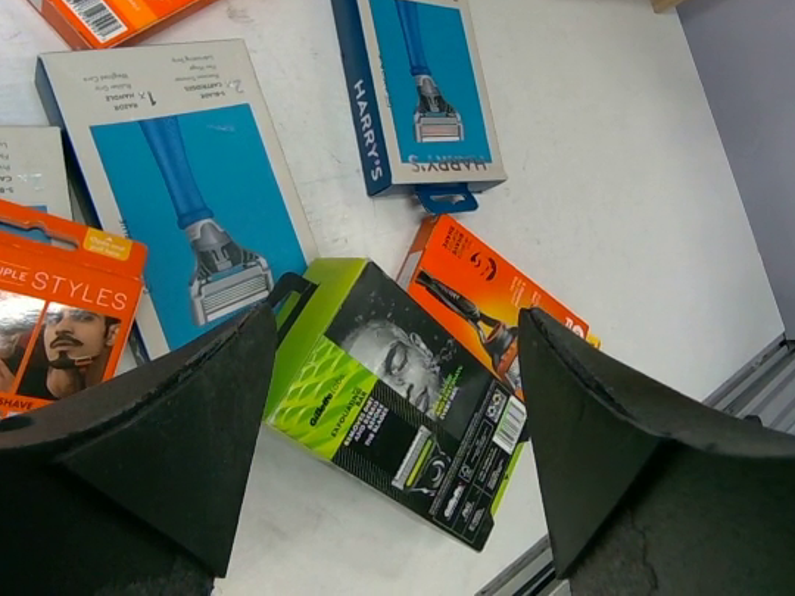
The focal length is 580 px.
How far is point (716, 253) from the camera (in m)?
0.70
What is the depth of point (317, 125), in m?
0.41
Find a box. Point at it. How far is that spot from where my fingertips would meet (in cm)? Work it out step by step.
Where the fingertips would meet: pixel (398, 315), depth ≈ 14.9 cm
Box: pixel (377, 390), depth ≈ 30.7 cm
Ahead = object depth - fingertip depth = 30.7 - 14.9 = 15.8 cm
Right of the fingertips ≈ -1.6 cm
Down from the fingertips ≈ 5.8 cm
Distance = √(ahead² + right² + down²) = √(15.8² + (-1.6)² + 5.8²) = 16.9 cm
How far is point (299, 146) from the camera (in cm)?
40.0
